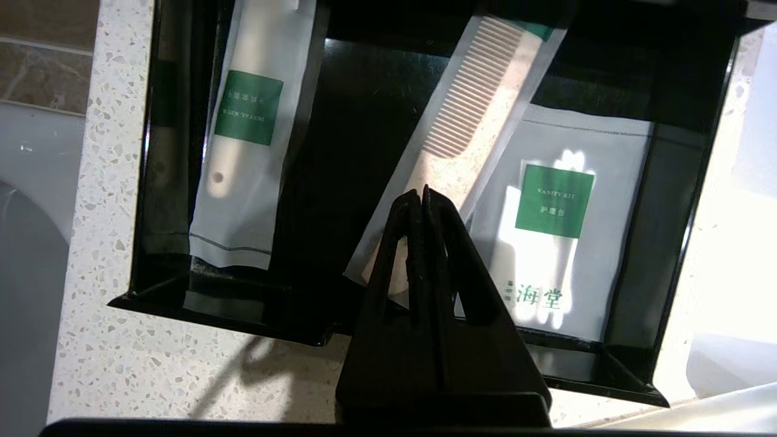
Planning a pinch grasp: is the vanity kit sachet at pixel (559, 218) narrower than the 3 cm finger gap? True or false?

false

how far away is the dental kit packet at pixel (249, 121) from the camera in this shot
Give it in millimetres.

171 mm

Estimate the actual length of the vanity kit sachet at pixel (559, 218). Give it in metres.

0.097 m

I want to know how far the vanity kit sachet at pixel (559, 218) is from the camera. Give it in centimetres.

17.2 cm

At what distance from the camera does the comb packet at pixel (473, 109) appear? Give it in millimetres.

172 mm

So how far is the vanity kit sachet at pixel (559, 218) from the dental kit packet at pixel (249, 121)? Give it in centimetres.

14.1 cm

